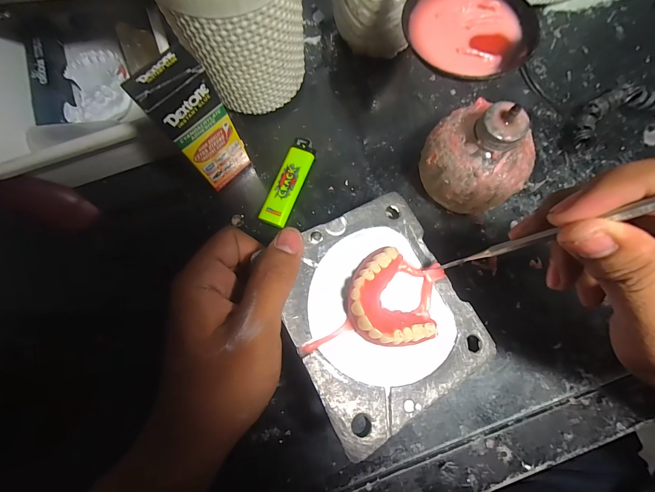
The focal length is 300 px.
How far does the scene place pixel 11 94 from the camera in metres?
0.23

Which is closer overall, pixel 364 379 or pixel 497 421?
pixel 364 379

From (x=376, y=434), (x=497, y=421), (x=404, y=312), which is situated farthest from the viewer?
(x=497, y=421)

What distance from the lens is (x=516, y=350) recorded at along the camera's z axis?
8.96 inches

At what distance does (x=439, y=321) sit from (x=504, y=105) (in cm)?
14.3

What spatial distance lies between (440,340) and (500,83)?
0.796ft

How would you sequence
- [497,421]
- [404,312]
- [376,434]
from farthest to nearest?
1. [497,421]
2. [404,312]
3. [376,434]

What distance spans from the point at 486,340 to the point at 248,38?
0.813 feet

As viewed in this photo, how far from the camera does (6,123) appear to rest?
220 millimetres

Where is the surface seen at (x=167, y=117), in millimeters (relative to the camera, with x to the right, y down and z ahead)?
(-89, -71, 166)

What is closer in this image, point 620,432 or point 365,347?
point 365,347

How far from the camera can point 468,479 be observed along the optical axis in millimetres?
209

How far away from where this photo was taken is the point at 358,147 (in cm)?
26.5

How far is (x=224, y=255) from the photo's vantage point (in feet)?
0.61

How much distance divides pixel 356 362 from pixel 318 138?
19.0cm

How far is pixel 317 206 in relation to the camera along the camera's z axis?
252 millimetres

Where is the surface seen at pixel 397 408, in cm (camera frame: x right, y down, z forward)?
(4.0, 9.3, 17.1)

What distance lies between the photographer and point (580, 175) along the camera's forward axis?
257 millimetres

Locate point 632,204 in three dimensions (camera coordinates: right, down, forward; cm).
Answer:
(11.0, -1.5, 10.7)

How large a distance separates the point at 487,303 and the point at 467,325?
0.05m

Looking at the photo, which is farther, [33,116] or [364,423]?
[33,116]

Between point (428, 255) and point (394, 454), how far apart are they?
14.4cm

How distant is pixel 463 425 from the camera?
8.53 inches
